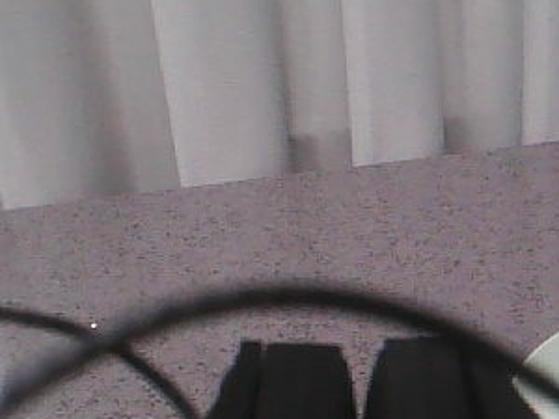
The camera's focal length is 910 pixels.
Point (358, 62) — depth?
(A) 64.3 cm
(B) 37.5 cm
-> A
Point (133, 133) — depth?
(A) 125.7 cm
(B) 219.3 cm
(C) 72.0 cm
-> C
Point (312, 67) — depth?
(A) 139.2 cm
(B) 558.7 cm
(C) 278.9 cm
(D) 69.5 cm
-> D
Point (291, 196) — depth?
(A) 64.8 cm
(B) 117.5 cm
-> A
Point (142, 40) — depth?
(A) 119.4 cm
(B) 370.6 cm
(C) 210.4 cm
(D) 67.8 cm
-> D
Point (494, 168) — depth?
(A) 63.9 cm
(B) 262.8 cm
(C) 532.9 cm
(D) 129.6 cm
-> A
